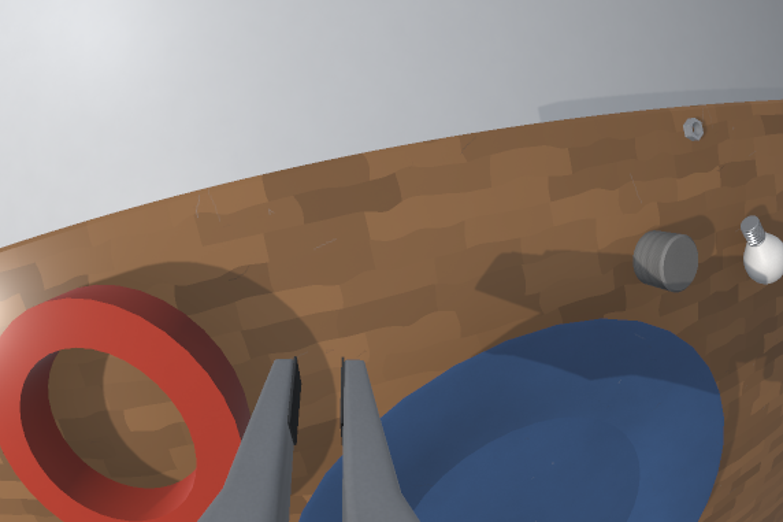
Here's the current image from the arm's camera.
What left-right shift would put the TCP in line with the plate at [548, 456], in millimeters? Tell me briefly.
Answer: It's 95 millimetres right.
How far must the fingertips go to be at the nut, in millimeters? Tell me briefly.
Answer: 196 millimetres in a straight line.
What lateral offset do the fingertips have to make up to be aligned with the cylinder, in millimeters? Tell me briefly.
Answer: 136 millimetres right, roughly.
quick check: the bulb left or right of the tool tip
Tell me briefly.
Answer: Right for the bulb.
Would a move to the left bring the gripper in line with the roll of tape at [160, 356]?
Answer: Yes
